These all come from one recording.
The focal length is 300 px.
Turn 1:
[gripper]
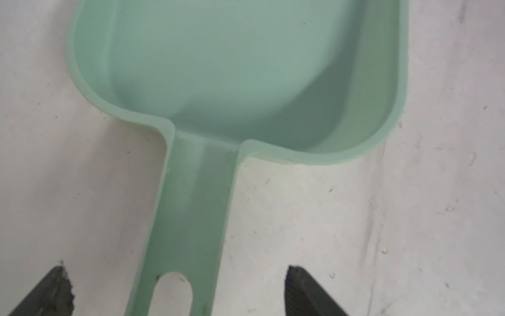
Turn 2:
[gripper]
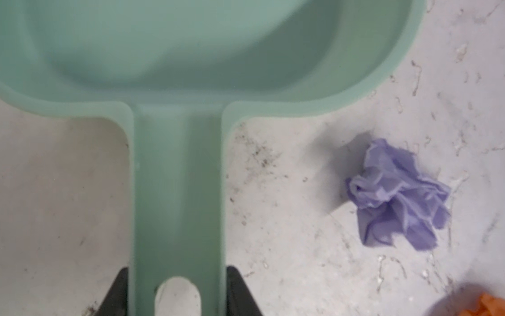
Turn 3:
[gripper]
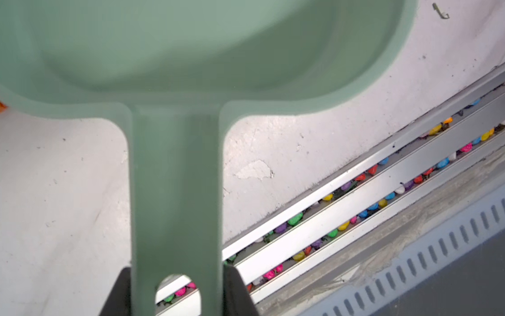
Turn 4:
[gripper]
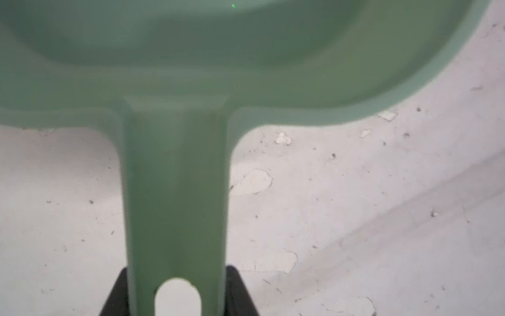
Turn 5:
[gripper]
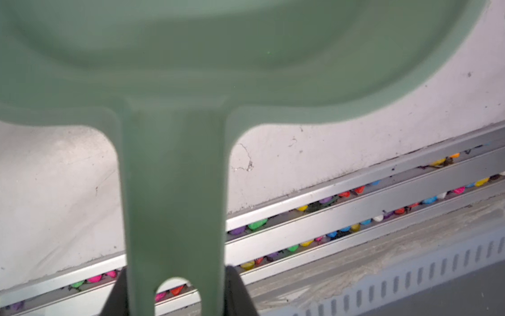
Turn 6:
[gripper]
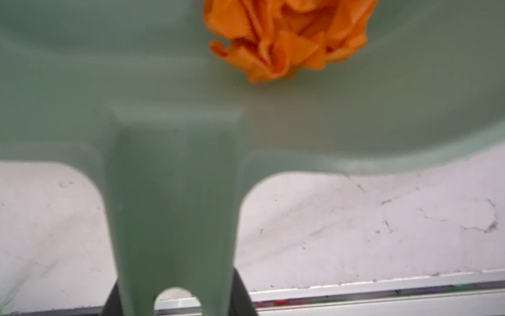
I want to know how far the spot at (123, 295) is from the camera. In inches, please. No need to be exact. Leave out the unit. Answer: 3
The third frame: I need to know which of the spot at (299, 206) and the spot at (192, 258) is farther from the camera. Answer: spot at (299, 206)
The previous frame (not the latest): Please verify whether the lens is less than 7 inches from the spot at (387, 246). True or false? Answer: false
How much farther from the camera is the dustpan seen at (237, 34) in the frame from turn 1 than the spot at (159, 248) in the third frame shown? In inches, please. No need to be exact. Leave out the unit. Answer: 3
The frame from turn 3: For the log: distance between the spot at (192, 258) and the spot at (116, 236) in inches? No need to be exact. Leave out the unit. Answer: 7
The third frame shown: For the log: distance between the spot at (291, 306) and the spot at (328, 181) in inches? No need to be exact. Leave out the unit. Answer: 4
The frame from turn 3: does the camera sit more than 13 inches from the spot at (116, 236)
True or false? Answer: false
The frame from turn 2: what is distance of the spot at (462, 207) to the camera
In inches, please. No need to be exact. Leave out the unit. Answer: 5
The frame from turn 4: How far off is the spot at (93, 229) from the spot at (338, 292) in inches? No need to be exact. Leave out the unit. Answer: 5
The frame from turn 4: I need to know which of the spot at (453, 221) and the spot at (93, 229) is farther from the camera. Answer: spot at (453, 221)
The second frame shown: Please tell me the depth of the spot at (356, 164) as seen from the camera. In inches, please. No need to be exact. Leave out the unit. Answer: 5
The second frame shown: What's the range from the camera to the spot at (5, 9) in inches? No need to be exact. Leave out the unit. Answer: 3
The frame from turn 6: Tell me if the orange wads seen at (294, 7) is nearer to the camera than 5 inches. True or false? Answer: true
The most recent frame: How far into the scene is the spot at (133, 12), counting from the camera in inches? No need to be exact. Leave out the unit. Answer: 3
